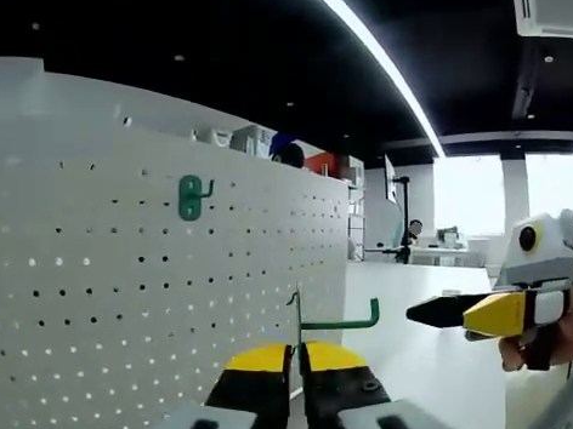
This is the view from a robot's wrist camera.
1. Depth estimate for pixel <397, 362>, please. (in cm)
44.2
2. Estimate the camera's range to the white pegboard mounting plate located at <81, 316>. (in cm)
15.1
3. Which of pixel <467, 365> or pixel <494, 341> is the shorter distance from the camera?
pixel <467, 365>
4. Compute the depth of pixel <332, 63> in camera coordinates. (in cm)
247.6
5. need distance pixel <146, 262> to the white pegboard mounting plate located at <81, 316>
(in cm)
8.1
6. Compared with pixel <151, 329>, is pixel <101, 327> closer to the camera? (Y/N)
Y
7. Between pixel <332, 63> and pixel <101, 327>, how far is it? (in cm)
299.3
